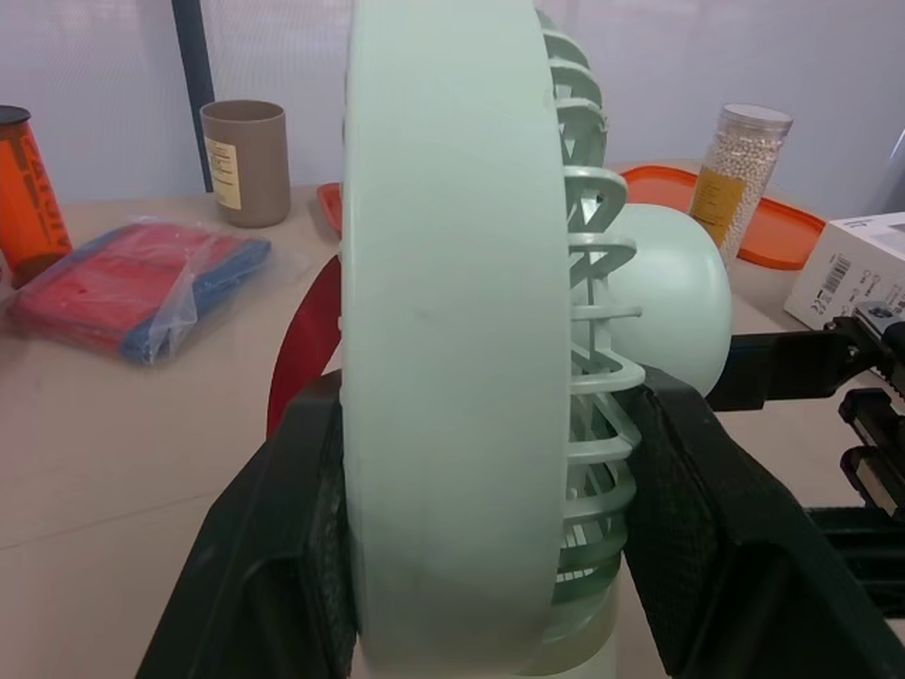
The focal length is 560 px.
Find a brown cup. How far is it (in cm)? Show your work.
Location: (265, 197)
Edge pixels: (209, 166), (288, 160)
Size in the image = sqrt((288 - 209)^2 + (166 - 160)^2) = 79 px
Actual size: about 7.4 cm
Depth = focal length * actual size / size in the image = 560 * 7.4 / 79 = 52.5 cm
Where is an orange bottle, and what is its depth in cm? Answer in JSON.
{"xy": [33, 229], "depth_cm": 41.6}
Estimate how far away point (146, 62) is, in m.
0.724
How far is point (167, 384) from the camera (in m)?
0.350
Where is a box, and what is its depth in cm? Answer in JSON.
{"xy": [856, 262], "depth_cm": 45.6}
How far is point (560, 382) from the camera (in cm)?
6.0
